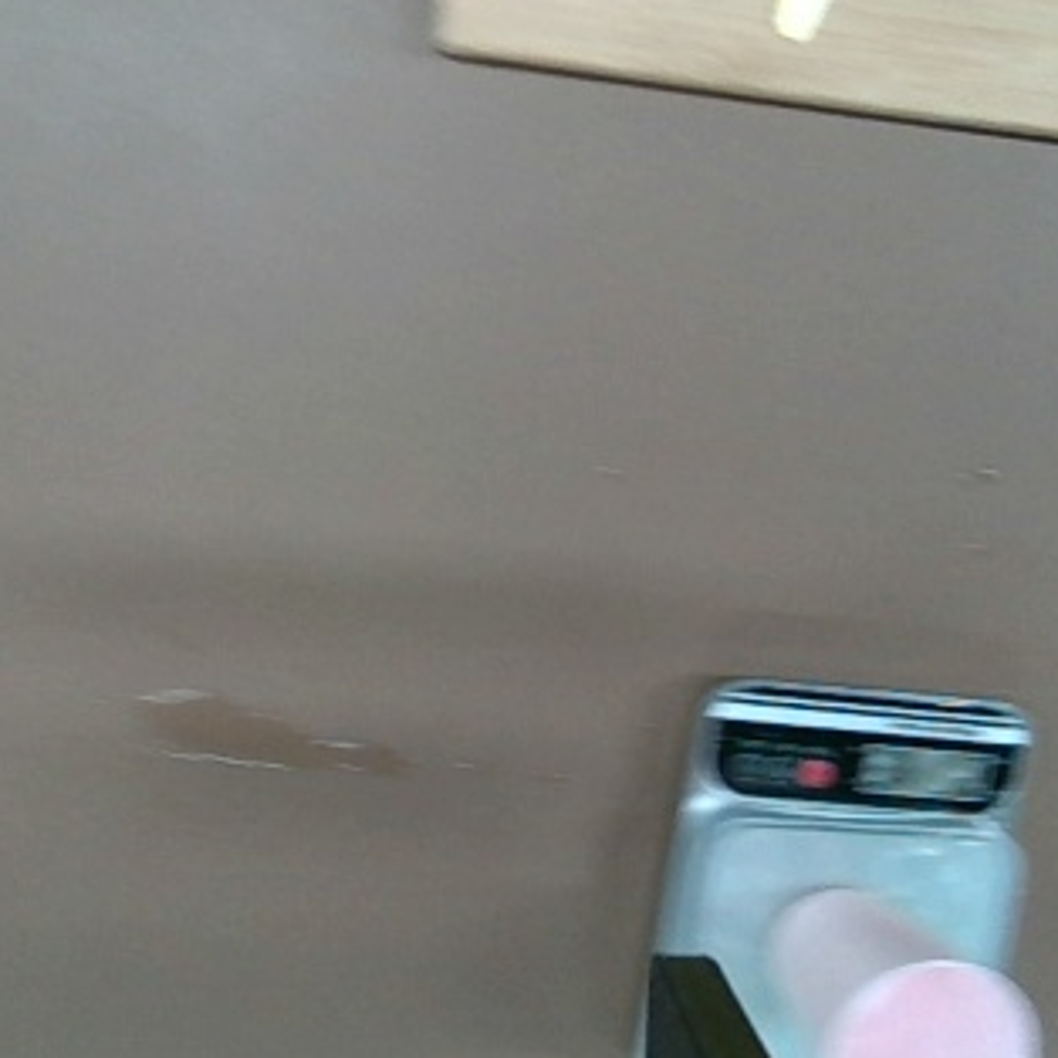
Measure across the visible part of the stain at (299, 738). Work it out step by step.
Physical span ≈ 10.7 cm
Opposite edges: (144, 719), (396, 751)
Apparent span = √((396 - 144)² + (751 - 719)²) = 254 px
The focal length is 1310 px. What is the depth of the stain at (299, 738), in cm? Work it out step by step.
Distance = focal length × physical span / apparent span = 1310 × 10.7 / 254 = 55.2 cm
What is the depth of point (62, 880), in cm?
55.6
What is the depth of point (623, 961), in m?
0.589
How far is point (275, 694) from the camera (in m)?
0.549
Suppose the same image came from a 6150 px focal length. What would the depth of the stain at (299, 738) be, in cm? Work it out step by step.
Distance = focal length × physical span / apparent span = 6150 × 10.7 / 254 = 259.1 cm
